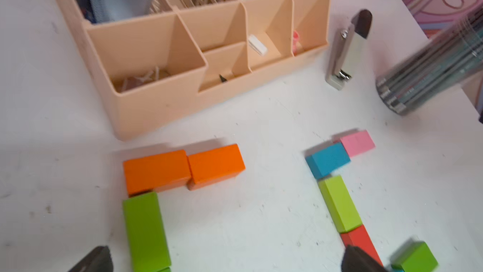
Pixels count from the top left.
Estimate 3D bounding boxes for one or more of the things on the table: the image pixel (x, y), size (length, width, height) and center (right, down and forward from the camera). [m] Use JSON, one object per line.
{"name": "blue block", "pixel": [322, 163], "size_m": [0.056, 0.029, 0.015], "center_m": [0.113, 0.029, 0.330]}

